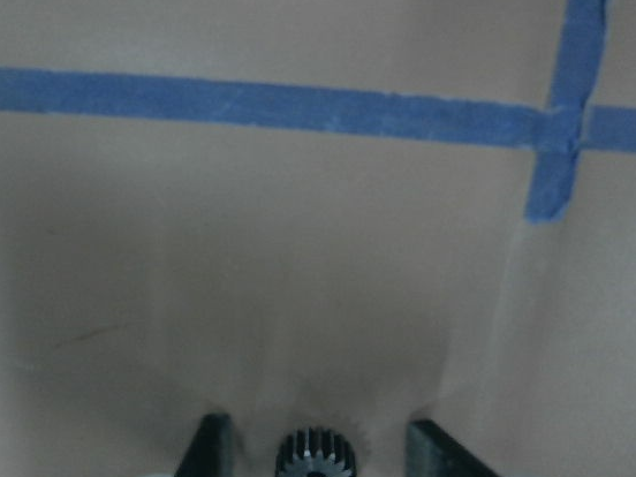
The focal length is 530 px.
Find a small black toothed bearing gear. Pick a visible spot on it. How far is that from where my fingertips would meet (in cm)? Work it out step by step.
Where the fingertips would meet: pixel (318, 438), depth ~ 16.0 cm
Small black toothed bearing gear: pixel (316, 460), depth ~ 13.7 cm
Forward = object depth - fingertip depth = 13.7 - 16.0 = -2.3 cm
Right of the fingertips ~ -0.2 cm
Down from the fingertips ~ -0.3 cm
Total distance = sqrt(forward**2 + right**2 + down**2) = sqrt((-2.3)**2 + (-0.2)**2 + (-0.3)**2) = 2.3 cm
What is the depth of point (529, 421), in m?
0.141
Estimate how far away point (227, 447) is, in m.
0.147
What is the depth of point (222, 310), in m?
0.139
